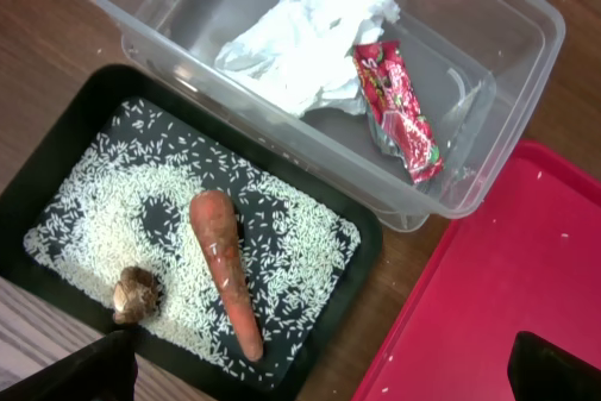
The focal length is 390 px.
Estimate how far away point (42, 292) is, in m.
0.30
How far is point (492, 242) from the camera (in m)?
0.37
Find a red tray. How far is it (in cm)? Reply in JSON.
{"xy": [558, 265], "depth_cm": 37.4}
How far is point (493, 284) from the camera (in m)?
0.36
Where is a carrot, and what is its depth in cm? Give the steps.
Location: (212, 213)
Edge pixels: (207, 192), (240, 347)
Span in the image = sqrt((240 - 207)^2 + (347 - 192)^2) = 158 px
True span ≈ 13.0 cm
Depth = focal length * true span / span in the image = 390 * 13.0 / 158 = 32.1 cm
